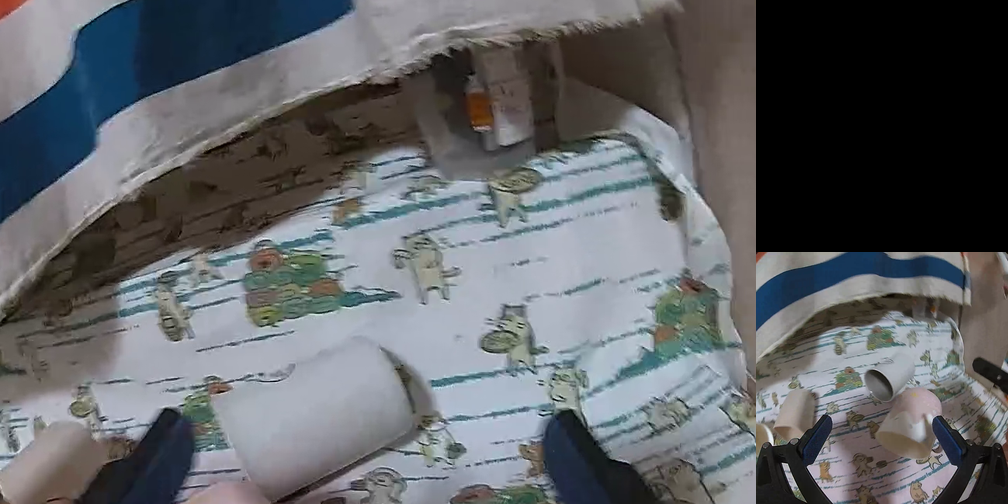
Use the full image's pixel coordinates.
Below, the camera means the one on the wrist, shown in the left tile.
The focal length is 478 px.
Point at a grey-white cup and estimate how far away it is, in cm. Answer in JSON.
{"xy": [315, 426], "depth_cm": 26.7}
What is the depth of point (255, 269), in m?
0.334
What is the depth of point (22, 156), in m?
0.269
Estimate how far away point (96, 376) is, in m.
0.382
